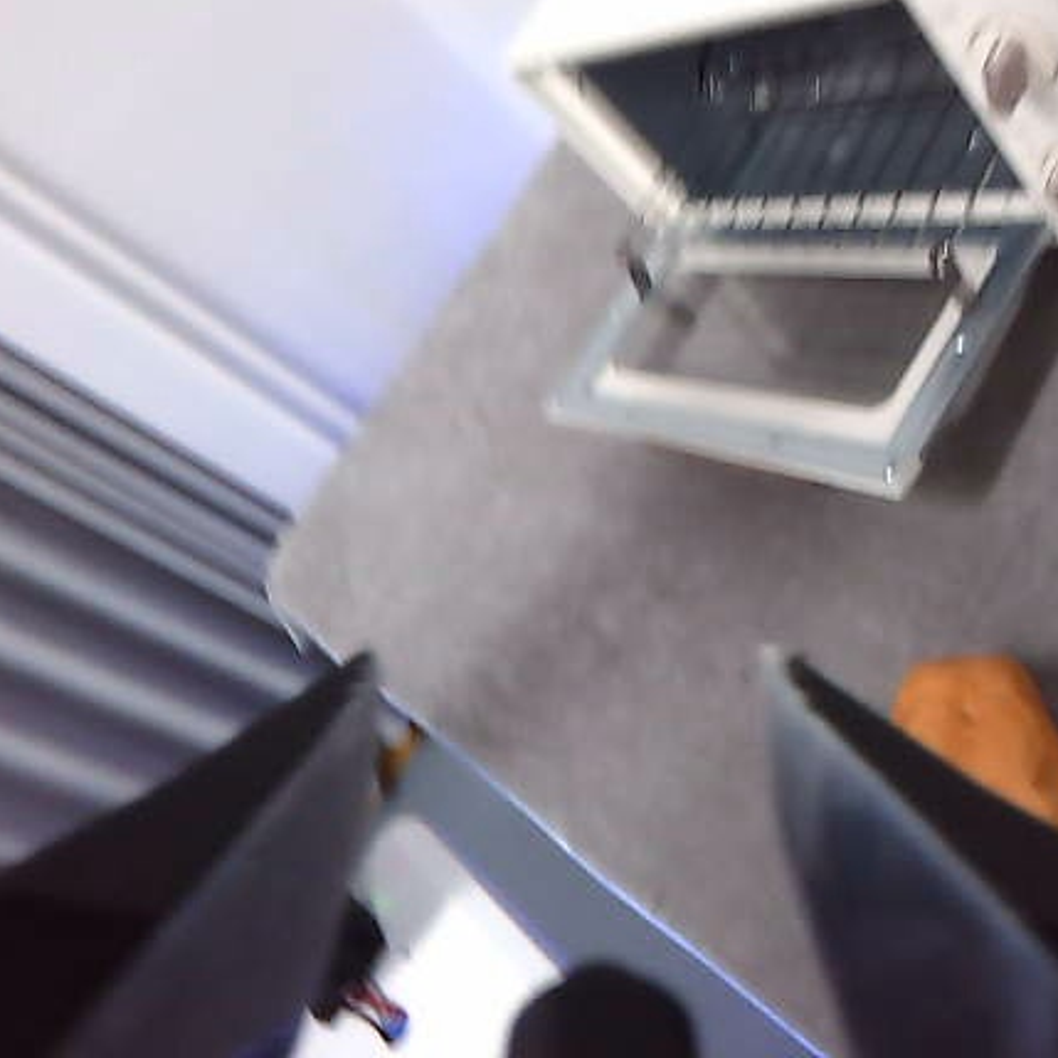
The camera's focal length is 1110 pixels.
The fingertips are 34.9 centimeters off the countertop.
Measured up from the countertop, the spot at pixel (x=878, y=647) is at 0.0 centimeters.
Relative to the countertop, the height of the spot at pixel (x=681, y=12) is 20.3 centimeters.
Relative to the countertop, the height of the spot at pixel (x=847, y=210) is 4.6 centimeters.
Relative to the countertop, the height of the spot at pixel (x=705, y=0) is 20.4 centimeters.
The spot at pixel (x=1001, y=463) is 0.0 centimeters above the countertop.
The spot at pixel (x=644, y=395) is 4.4 centimeters above the countertop.
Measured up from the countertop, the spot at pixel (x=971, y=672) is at 5.0 centimeters.
